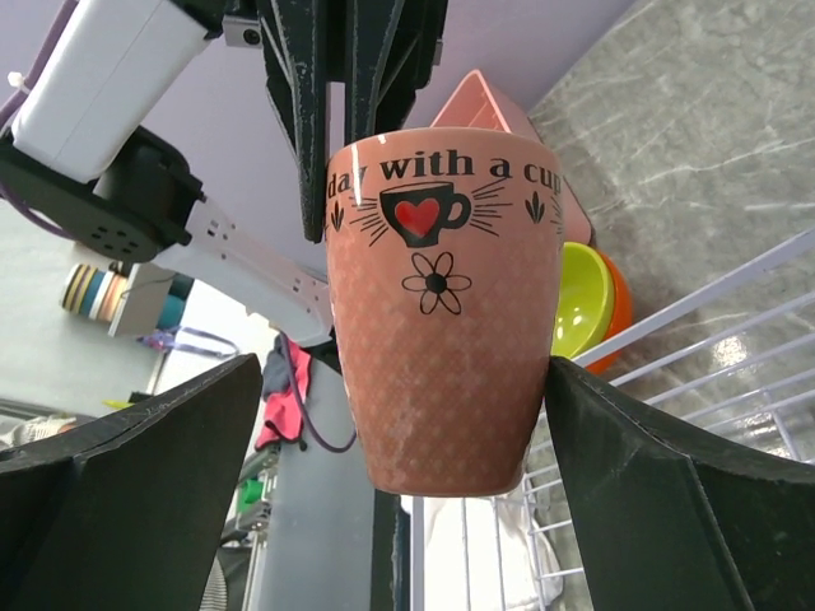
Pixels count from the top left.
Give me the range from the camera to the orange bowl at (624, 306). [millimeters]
347
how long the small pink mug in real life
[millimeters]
86
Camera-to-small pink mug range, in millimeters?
113
